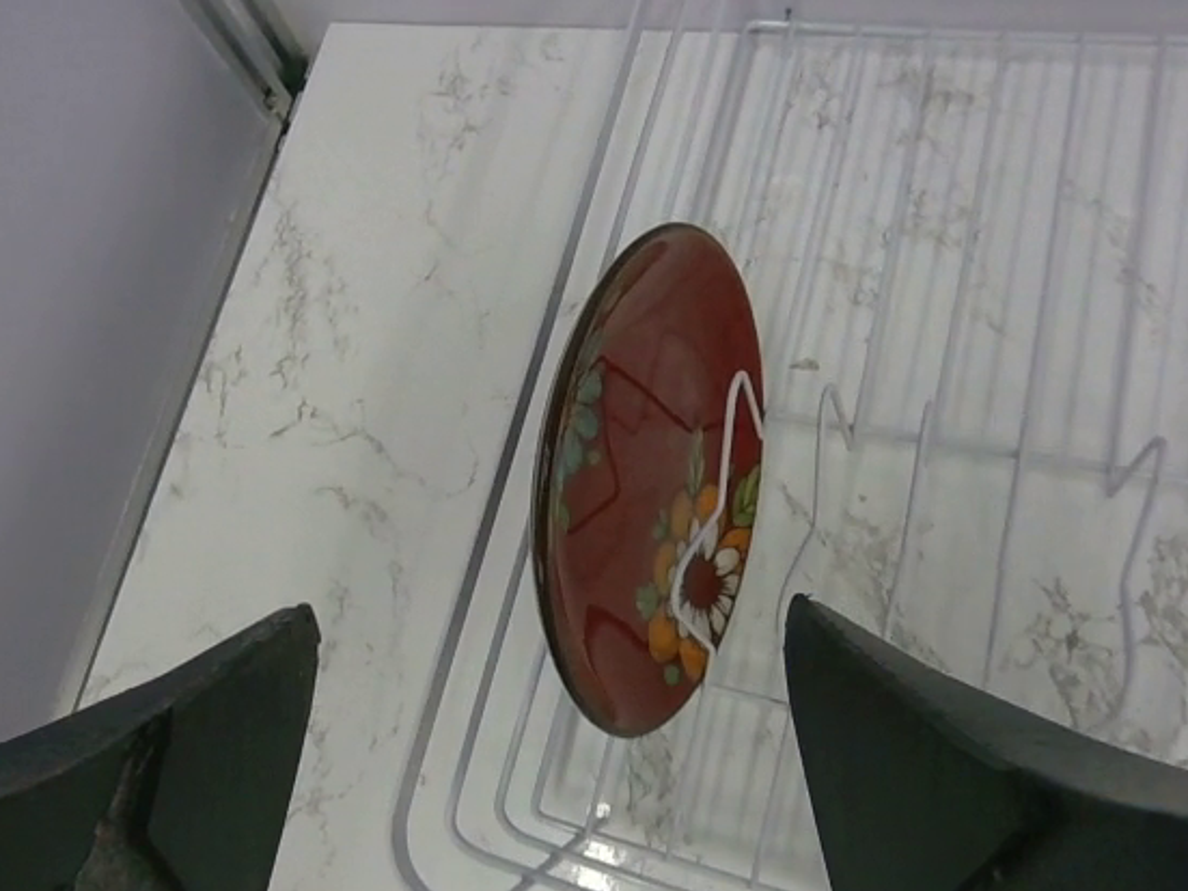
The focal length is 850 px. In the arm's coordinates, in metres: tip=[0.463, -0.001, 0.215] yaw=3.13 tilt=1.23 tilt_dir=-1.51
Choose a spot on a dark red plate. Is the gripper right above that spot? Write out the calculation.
Dark red plate: pixel (628, 458)
Where the gripper would land: (626, 706)
Error right in the picture ≈ 0.006 m
Error up in the picture ≈ 0.069 m
Picture right, in the arm's axes = (cos(yaw), sin(yaw)) = (cos(3.13), sin(3.13)) = (-1.000, 0.012)
Picture up, in the arm's axes = (-sin(yaw), cos(yaw)) = (-0.012, -1.000)
Move = error right * picture right + error up * picture up = 0.006 * (-1.000, 0.012) + 0.069 * (-0.012, -1.000) = (-0.007, -0.069) m
New position = tip + move = (0.463, -0.001) + (-0.007, -0.069) = (0.456, -0.070) m
Distance to move = sqrt((-0.007)^2 + (-0.069)^2) = 0.069 m
Lined up (within 0.02 m)? 0.069 >= 0.02, so no
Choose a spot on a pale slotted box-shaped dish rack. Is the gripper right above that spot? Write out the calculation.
Pale slotted box-shaped dish rack: pixel (973, 225)
Where the gripper would land: (626, 706)
Error right in the picture ≈ 0.148 m
Error up in the picture ≈ 0.206 m
Picture right, in the arm's axes = (cos(yaw), sin(yaw)) = (cos(3.13), sin(3.13)) = (-1.000, 0.012)
Picture up, in the arm's axes = (-sin(yaw), cos(yaw)) = (-0.012, -1.000)
Move = error right * picture right + error up * picture up = 0.148 * (-1.000, 0.012) + 0.206 * (-0.012, -1.000) = (-0.150, -0.204) m
New position = tip + move = (0.463, -0.001) + (-0.150, -0.204) = (0.313, -0.205) m
Distance to move = sqrt((-0.150)^2 + (-0.204)^2) = 0.253 m
Lined up (within 0.02 m)? 0.253 >= 0.02, so no
